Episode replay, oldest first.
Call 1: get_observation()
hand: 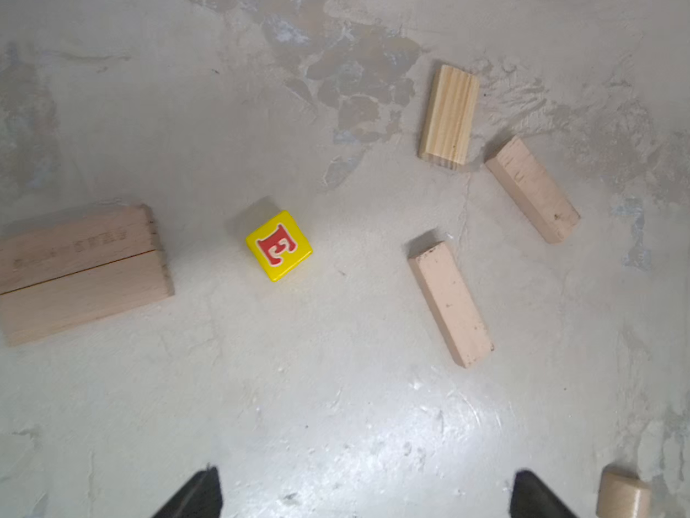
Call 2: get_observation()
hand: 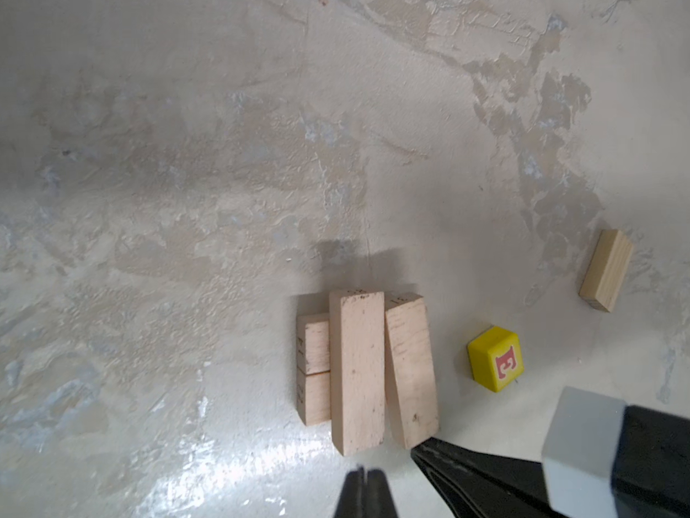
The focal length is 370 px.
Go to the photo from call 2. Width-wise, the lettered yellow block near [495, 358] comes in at 1.4 inches.
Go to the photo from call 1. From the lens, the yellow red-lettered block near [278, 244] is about 8.3 inches away.
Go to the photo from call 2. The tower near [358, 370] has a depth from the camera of 7.2 inches.
